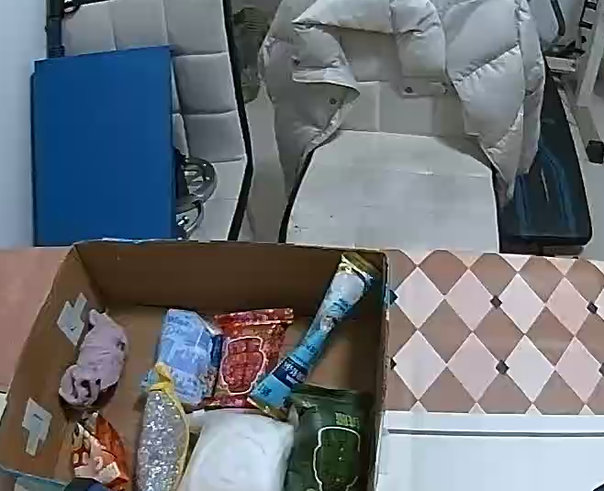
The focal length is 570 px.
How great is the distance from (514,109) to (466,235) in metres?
0.31

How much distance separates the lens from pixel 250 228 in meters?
1.48

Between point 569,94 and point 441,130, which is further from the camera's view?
point 569,94

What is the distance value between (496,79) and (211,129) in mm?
618

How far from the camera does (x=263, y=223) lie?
1495 mm

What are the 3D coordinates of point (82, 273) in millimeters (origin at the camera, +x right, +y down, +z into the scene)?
(-243, 25, 593)

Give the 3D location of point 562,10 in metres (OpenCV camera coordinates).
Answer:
(1.016, -0.986, 1.979)

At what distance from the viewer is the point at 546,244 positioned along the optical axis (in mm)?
1502

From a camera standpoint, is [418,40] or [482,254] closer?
[482,254]

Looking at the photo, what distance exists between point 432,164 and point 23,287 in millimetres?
871

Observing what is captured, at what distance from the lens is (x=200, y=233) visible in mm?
1136

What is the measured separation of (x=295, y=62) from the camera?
118.1cm

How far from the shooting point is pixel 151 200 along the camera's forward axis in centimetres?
108.5

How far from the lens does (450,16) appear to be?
42.40 inches

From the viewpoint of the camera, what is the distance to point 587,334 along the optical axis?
0.57 meters

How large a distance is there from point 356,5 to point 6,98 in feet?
2.35

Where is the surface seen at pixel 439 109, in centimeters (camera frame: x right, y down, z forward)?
(30.2, -31.1, 122.4)

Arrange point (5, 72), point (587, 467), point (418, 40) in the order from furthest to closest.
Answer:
point (418, 40)
point (5, 72)
point (587, 467)

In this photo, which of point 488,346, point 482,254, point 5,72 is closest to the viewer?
point 488,346

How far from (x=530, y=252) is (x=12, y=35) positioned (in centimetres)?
141.3

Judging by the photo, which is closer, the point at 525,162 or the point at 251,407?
the point at 251,407

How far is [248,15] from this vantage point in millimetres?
2070

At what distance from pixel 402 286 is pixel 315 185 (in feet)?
1.94
